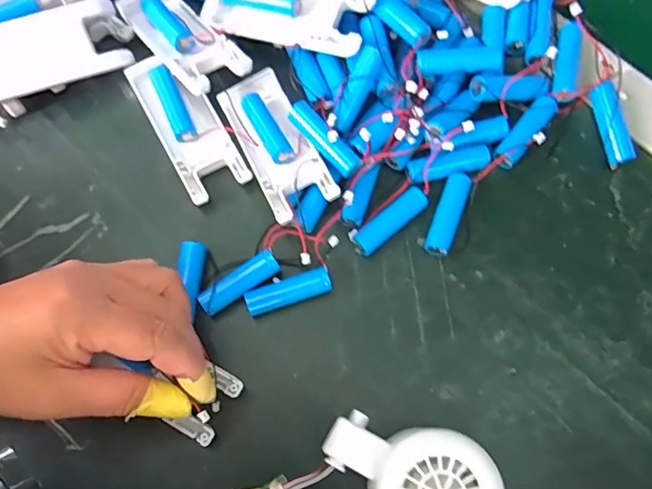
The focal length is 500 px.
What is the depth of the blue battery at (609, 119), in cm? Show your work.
Endpoints: (598, 84), (624, 164)
Real span ≈ 5.1 cm
Apparent span = √((624 - 598)² + (164 - 84)²) = 84 px
Distance = focal length · real span / apparent span = 500 · 5.1 / 84 = 30.4 cm
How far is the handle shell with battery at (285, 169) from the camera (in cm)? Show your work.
Endpoints: (261, 70), (327, 201)
Real span ≈ 8.9 cm
Apparent span = √((327 - 261)² + (201 - 70)²) = 147 px
Distance = focal length · real span / apparent span = 500 · 8.9 / 147 = 30.3 cm
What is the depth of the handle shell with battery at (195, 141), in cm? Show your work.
Endpoints: (136, 63), (209, 201)
Real span ≈ 9.8 cm
Apparent span = √((209 - 136)² + (201 - 63)²) = 156 px
Distance = focal length · real span / apparent span = 500 · 9.8 / 156 = 31.4 cm
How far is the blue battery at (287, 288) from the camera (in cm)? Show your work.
Endpoints: (245, 306), (329, 277)
Real span ≈ 5.2 cm
Apparent span = √((329 - 245)² + (306 - 277)²) = 89 px
Distance = focal length · real span / apparent span = 500 · 5.2 / 89 = 29.2 cm
